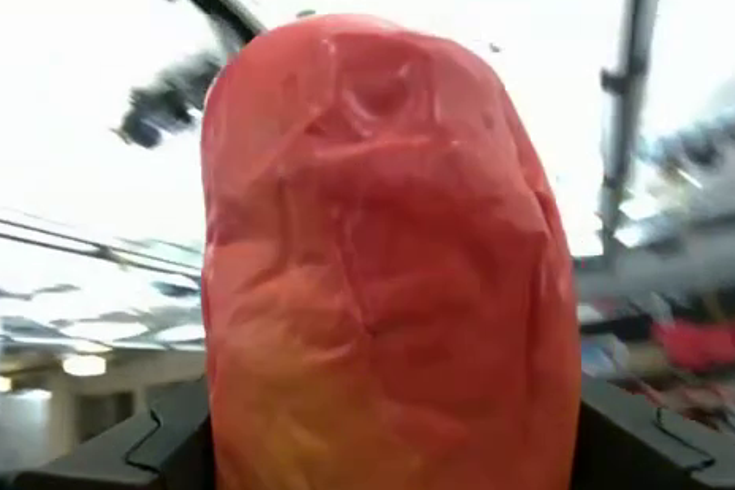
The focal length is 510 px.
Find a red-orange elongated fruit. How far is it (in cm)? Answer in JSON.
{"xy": [393, 324], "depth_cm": 6.5}
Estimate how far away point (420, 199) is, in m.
0.066
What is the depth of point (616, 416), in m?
0.070
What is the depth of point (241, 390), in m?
0.069
